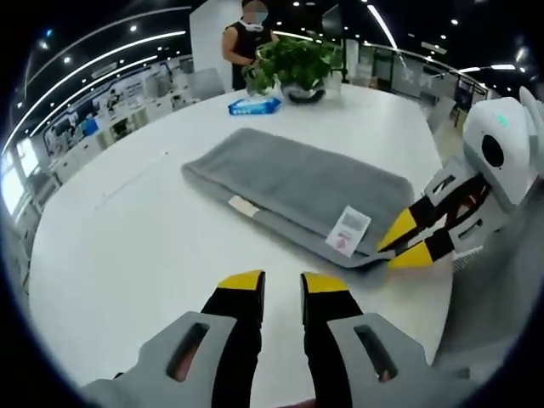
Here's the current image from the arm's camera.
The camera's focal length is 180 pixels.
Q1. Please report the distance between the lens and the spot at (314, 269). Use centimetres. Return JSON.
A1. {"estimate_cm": 16.0}

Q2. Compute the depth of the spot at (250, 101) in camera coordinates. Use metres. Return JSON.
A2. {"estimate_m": 0.580}

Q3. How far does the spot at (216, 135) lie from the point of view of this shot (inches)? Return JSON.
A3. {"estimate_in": 17.0}

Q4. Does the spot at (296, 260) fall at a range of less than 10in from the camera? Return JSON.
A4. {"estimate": true}

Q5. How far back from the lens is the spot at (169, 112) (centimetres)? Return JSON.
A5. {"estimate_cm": 202.7}

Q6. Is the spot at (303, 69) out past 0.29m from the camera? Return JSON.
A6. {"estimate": true}

